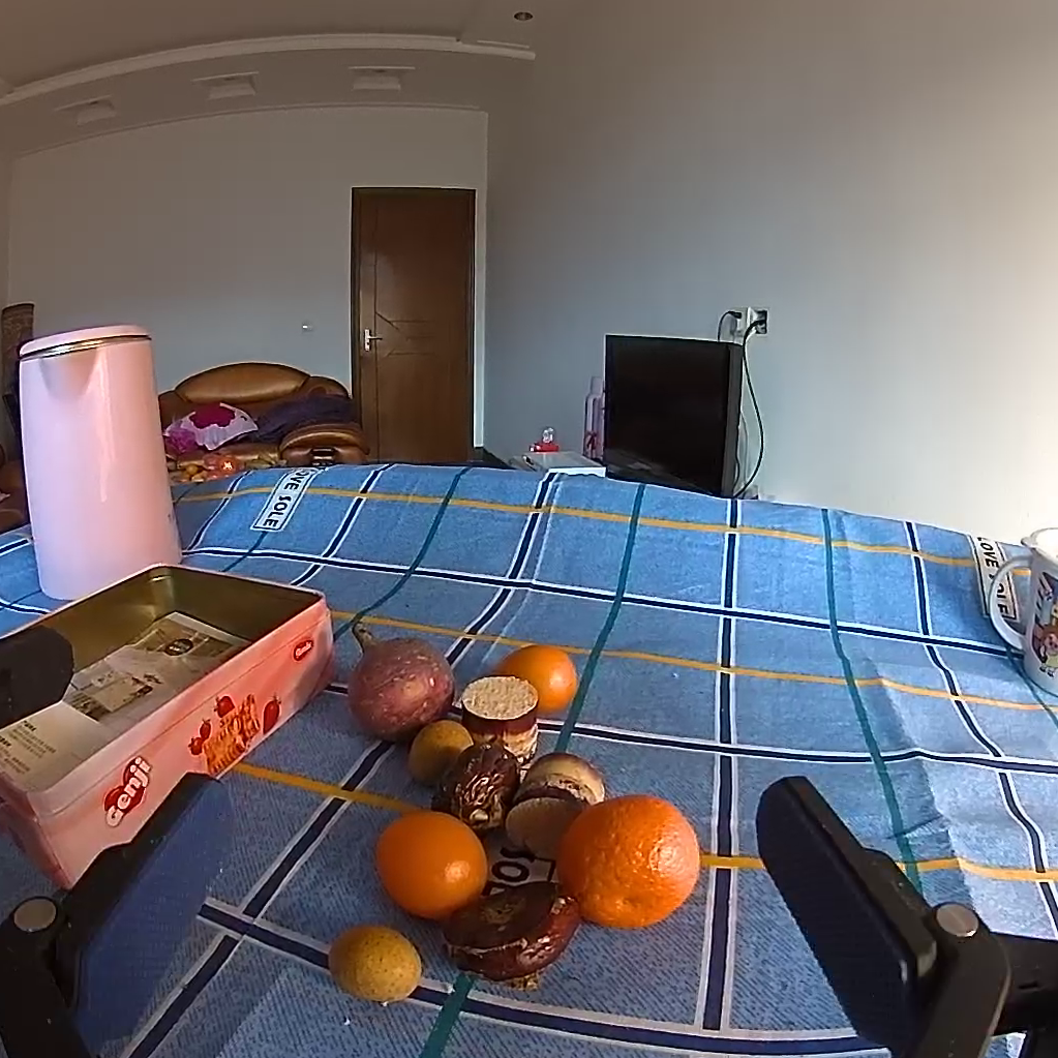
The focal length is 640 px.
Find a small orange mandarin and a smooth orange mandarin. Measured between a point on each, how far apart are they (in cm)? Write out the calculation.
Small orange mandarin: pixel (540, 676), depth: about 30.4 cm
Smooth orange mandarin: pixel (431, 863), depth: about 18.9 cm
Difference across the image: about 6.2 cm
Depth difference = 30.4 - 18.9 = 11.5 cm
Distance = sqrt(difference across the image^2 + depth difference^2) = sqrt(6.2^2 + 11.5^2) = 13.1 cm
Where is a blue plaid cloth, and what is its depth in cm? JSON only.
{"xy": [796, 630], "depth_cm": 39.5}
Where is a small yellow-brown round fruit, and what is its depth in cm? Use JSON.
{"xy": [374, 963], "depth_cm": 15.8}
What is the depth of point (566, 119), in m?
2.56
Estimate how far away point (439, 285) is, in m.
4.20
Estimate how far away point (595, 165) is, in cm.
237.0
